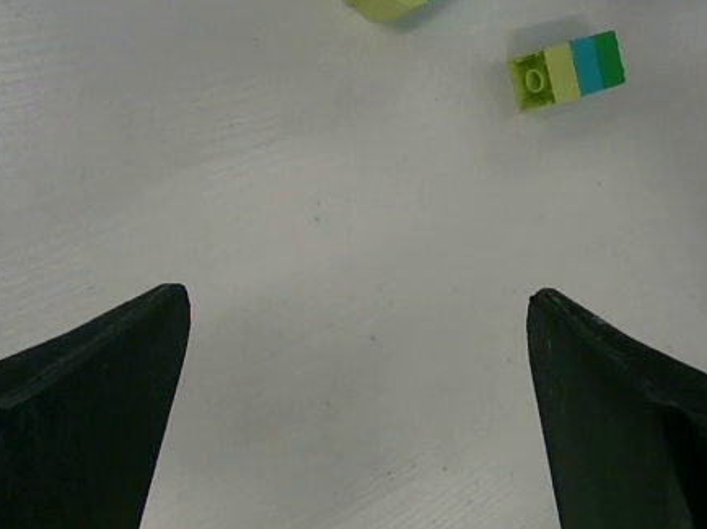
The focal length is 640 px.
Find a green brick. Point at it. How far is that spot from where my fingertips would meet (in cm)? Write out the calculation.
Where the fingertips would meet: at (352, 300), depth ~ 14.9 cm
Green brick: at (613, 72), depth ~ 36.6 cm
Ahead = object depth - fingertip depth = 36.6 - 14.9 = 21.7 cm
Right of the fingertips ~ 14.2 cm
Down from the fingertips ~ -10.7 cm
Distance = sqrt(ahead**2 + right**2 + down**2) = sqrt(21.7**2 + 14.2**2 + (-10.7)**2) = 28.1 cm
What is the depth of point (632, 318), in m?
0.42
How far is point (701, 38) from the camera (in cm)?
45.1
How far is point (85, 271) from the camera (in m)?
0.26
